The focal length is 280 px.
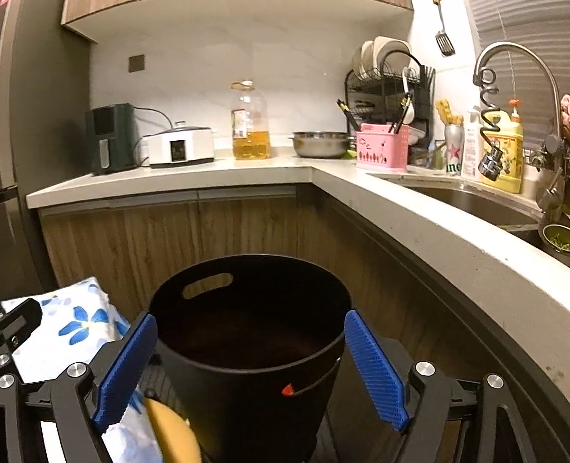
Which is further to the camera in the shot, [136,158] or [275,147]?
[275,147]

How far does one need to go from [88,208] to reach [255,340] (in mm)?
699

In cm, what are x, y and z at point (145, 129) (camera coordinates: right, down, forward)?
(-65.6, -50.4, 114.4)

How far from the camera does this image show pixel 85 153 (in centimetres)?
105.4

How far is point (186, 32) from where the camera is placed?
103.5 centimetres

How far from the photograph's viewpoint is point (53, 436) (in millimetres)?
136

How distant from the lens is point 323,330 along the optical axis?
0.35 meters

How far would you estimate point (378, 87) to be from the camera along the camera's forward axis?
3.586ft

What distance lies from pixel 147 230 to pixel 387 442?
82.7 cm

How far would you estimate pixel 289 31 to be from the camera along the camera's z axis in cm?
111.6

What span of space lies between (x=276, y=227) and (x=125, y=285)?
549 millimetres

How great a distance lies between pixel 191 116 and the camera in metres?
1.17

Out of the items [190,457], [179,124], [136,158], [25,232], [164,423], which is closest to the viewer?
[190,457]

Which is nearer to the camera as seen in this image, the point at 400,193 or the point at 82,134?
the point at 400,193

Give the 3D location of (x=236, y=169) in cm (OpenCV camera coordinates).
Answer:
(-13.2, -17.3, 75.0)

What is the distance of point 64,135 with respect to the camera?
2.800 feet

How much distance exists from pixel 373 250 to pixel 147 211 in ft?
2.11
